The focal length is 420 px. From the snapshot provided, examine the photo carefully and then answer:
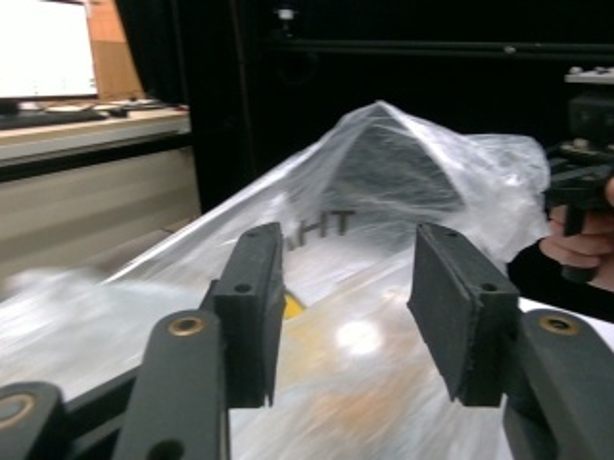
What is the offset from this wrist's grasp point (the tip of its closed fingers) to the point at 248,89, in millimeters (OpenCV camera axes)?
(-245, -575, 1562)

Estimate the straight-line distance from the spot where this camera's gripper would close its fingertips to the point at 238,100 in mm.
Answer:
1692

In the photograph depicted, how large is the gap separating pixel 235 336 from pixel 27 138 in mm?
1654

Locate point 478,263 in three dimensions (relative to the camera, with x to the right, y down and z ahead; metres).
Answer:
(0.035, 0.007, 0.084)

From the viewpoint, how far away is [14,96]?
1568mm

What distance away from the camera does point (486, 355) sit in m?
0.074

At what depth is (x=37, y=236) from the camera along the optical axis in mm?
1464

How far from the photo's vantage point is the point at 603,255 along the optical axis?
0.330 meters

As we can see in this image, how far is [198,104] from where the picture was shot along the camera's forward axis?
155.3 centimetres

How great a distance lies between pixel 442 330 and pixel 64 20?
6.550ft

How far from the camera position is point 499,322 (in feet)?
0.236

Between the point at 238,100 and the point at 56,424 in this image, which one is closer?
the point at 56,424

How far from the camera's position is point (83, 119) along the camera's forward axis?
1719 mm

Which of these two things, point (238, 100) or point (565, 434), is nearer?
point (565, 434)

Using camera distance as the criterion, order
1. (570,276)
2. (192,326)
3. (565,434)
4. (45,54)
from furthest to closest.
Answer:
(45,54) → (570,276) → (192,326) → (565,434)

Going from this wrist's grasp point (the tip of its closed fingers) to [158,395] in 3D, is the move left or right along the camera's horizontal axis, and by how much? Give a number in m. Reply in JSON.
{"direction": "left", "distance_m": 0.030}

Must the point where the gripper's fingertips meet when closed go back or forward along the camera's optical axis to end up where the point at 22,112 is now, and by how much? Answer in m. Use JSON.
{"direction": "forward", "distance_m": 1.535}

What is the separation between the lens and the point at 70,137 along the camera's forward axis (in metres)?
1.504

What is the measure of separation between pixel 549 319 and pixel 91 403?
2.96 inches

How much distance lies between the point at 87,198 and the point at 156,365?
1757 millimetres

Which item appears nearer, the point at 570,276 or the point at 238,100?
the point at 570,276

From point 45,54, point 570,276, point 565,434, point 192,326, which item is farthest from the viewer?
point 45,54

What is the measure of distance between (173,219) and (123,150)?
731 millimetres

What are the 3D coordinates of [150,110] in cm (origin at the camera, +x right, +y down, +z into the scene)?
(-75.7, -58.2, 201.9)

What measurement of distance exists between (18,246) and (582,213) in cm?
163.2

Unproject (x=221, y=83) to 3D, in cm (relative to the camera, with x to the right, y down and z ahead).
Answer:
(-32.6, -56.3, 159.7)

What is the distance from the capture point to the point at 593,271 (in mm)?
333
